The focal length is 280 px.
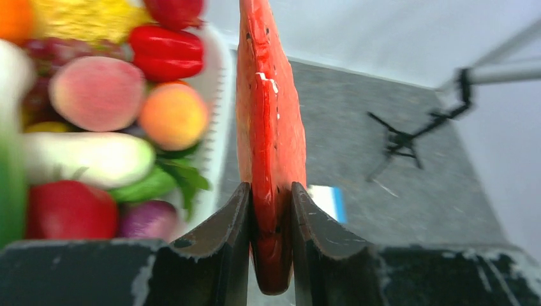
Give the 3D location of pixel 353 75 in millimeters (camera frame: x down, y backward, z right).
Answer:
(-203, -715, 203)

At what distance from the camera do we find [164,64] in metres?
0.339

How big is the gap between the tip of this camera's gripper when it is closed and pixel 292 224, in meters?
0.034

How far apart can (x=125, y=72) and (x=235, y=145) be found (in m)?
0.245

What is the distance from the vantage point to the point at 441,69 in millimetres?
805

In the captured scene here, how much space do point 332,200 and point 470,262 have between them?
0.460 meters

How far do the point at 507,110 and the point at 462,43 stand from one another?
8.78 inches

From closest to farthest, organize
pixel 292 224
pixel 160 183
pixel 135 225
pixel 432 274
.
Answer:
1. pixel 432 274
2. pixel 292 224
3. pixel 135 225
4. pixel 160 183

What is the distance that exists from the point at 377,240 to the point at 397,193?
12.9cm

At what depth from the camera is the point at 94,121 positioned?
0.836ft

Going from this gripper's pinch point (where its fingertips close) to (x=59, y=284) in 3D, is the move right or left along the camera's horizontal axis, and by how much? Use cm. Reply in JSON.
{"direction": "left", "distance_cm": 2.2}

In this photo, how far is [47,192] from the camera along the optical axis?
20.8 cm

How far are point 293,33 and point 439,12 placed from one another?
0.333 meters

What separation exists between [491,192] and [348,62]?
533 mm

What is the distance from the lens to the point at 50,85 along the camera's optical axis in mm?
269

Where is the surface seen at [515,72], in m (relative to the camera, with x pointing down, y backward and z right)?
(-0.120, -0.403, 0.354)

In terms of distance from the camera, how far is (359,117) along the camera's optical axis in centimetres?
65.3

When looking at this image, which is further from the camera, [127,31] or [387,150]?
[387,150]

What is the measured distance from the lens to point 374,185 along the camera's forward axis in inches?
22.82

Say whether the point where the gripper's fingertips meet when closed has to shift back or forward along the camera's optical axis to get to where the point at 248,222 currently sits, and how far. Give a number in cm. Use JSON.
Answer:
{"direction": "back", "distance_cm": 3.7}

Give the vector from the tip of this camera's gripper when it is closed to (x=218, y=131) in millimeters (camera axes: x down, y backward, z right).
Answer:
(-43, -159, -61)

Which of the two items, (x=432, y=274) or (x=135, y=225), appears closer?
(x=432, y=274)

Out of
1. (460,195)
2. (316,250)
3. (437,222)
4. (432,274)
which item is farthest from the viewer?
(460,195)

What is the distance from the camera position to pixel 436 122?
520 mm

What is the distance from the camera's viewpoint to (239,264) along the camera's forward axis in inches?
3.46

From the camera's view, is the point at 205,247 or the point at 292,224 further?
the point at 292,224

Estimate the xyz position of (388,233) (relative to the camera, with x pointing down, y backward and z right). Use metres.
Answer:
(0.157, -0.542, 0.225)
